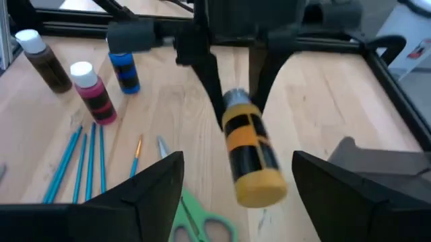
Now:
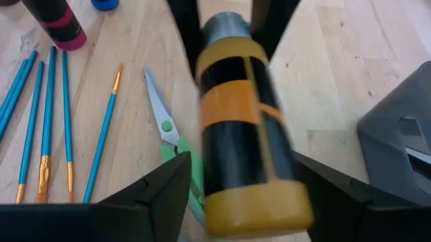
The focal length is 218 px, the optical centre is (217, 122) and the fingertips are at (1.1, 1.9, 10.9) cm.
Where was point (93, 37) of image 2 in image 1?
[121, 114]
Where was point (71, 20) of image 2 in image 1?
[109, 106]
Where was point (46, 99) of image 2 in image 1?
[88, 163]
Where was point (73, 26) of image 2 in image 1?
[109, 110]
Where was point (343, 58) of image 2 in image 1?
[305, 126]
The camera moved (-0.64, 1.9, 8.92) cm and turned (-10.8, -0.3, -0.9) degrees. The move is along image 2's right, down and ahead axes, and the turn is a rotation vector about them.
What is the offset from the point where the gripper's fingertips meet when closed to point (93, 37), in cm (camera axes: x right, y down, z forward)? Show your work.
Same point in image 1: (121, 114)
Lens distortion: small
Corrected for the turn = (121, 114) rotated by (10.8, 0.3, 0.9) degrees = (120, 71)
Shift in y = 71 − 37 = 34 px
Pixels from centre = 71 − 122 = -51 px
Depth = (focal length × move down − pixels from centre × move ahead) ÷ shift = (218 × 1.9 − (-51) × 8.92) ÷ 34 = (414.2 − (-454.92)) ÷ 34 = 869.12 ÷ 34 = 25.6 cm
Right of the camera = (x − centre x) × depth ÷ focal length = (93 − 217) × 25.6 ÷ 218 = -14.6 cm
Down from the camera = (y − centre y) × depth ÷ focal length = (37 − 122) × 25.6 ÷ 218 = -10.0 cm
From the fingertips = (right, down, depth) − fingertips = (-14.6, -10.0, 25.6) − (1.1, 1.9, 10.9) = (-15.7, -11.9, 14.7) cm
Between the fingers? no
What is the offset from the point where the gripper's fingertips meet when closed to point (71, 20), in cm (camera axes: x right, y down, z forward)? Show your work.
Same point in image 1: (109, 106)
Lens distortion: small
Corrected for the turn = (109, 106) rotated by (10.8, 0.3, 0.9) degrees = (107, 62)
Shift in y = 62 − 20 = 42 px
Pixels from centre = 62 − 122 = -60 px
Depth = (focal length × move down − pixels from centre × move ahead) ÷ shift = (218 × 1.9 − (-60) × 8.92) ÷ 42 = (414.2 − (-535.2)) ÷ 42 = 949.4 ÷ 42 = 22.6 cm
Right of the camera ≈ -15.3 cm
Down from the camera ≈ -10.8 cm
From the fingertips = (right, down, depth) − fingertips = (-15.3, -10.8, 22.6) − (1.1, 1.9, 10.9) = (-16.4, -12.7, 11.7) cm
Between the fingers? no
